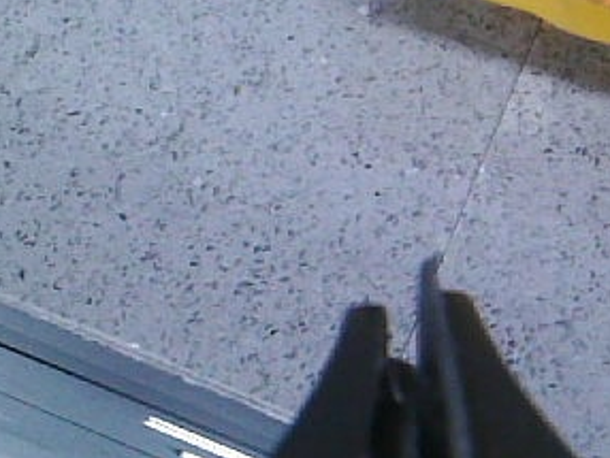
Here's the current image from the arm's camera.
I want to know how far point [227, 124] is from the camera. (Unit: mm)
356 millimetres
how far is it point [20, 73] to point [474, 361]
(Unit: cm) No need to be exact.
31 centimetres
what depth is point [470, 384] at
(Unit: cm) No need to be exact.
9 centimetres
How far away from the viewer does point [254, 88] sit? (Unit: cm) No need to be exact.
36 centimetres
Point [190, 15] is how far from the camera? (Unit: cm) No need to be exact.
38 centimetres
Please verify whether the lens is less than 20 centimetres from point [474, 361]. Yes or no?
yes
